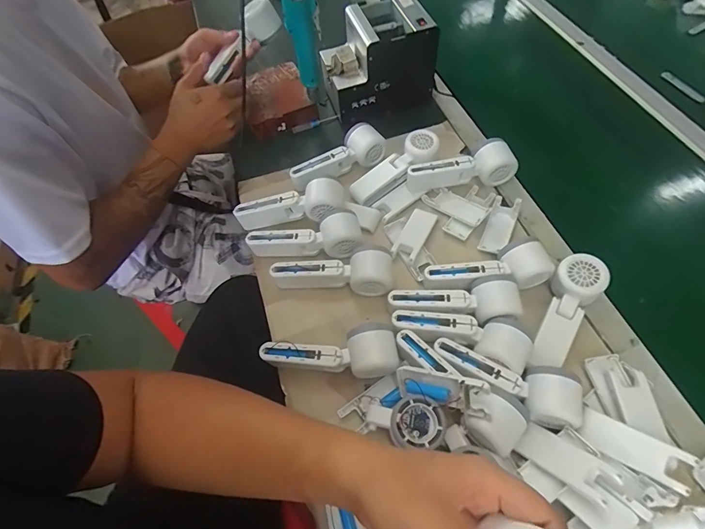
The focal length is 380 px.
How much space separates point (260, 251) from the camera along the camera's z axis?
0.565 metres

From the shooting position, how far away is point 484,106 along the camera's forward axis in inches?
71.43

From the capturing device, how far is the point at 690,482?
0.396 metres

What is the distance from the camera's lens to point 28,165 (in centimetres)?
44.1

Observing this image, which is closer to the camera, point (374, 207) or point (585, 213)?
point (374, 207)

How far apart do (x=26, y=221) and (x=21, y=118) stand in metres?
0.122

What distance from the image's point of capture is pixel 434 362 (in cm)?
44.5

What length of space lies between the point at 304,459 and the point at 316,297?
0.925ft

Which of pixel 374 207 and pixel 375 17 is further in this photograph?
pixel 375 17

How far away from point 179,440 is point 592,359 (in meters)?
0.459

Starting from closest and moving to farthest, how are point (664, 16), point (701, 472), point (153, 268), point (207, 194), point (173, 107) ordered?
point (701, 472) < point (173, 107) < point (153, 268) < point (207, 194) < point (664, 16)

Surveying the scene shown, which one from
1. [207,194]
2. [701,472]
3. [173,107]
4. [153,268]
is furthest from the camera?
[207,194]

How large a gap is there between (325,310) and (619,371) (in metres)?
0.366

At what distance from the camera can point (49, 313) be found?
1.449m

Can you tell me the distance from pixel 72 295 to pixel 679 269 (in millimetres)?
1827

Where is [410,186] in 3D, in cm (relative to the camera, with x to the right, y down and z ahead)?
(9.4, -12.5, 60.6)

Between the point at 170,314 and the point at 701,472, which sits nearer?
the point at 701,472

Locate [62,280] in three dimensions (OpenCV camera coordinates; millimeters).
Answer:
(-426, 23, 553)

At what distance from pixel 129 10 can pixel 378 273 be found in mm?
1364

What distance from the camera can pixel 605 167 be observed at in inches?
38.26

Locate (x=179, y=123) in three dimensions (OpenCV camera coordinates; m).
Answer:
(-0.267, -0.217, 0.584)

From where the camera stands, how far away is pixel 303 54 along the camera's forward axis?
0.597 metres

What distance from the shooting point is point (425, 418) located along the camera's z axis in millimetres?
406
